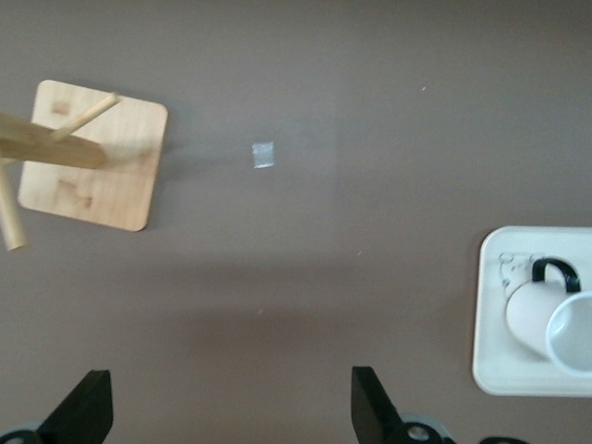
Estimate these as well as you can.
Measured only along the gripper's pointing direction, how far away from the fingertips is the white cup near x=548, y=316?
28.8 cm

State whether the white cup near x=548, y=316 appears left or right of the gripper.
Right

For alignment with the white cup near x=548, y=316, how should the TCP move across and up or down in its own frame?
Right by 33.7 cm and down by 6.8 cm

